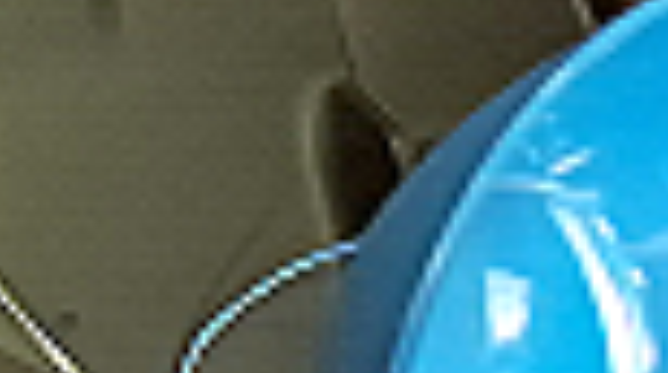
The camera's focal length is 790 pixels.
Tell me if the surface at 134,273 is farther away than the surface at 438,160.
yes
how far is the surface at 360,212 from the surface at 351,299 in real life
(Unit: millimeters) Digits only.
285
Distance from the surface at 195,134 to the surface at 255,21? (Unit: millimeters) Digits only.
76
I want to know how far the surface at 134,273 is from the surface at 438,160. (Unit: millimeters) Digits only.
280
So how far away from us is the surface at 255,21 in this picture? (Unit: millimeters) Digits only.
441
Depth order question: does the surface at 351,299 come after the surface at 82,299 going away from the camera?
no
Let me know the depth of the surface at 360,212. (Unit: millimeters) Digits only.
436
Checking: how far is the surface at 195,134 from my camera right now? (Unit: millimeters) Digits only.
417
